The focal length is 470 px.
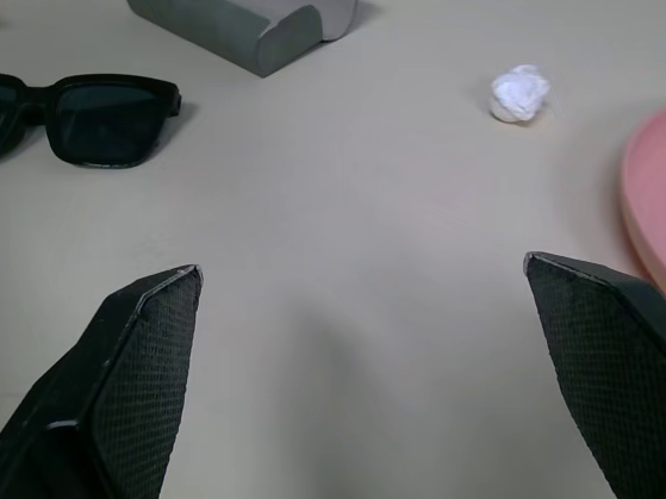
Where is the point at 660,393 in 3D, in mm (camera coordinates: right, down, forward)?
(43, 19, 63)

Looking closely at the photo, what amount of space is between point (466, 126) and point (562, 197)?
6.6 centimetres

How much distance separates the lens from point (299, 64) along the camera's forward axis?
30.1 centimetres

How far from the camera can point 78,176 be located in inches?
9.11

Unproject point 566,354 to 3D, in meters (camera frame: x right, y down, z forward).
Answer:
(0.042, 0.019, 0.086)

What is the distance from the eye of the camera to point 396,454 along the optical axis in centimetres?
13.9

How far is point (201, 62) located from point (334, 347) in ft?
0.744

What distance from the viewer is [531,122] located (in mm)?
259

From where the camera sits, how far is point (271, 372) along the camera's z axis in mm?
157

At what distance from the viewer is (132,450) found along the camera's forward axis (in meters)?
0.064

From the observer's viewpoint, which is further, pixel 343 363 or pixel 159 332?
pixel 343 363

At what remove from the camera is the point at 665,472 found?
0.062m

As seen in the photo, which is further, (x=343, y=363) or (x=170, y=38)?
(x=170, y=38)

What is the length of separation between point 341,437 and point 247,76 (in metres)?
0.230

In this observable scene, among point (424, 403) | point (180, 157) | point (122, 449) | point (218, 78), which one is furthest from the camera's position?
point (218, 78)

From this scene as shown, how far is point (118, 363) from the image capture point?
61mm

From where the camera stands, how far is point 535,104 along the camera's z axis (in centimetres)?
25.4

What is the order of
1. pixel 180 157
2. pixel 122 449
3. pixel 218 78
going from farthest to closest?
1. pixel 218 78
2. pixel 180 157
3. pixel 122 449

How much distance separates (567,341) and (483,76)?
0.242 metres

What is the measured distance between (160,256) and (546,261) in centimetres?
15.3

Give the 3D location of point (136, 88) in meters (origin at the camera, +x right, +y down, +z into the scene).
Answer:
(-0.104, -0.085, 0.245)

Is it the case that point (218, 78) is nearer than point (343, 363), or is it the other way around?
point (343, 363)
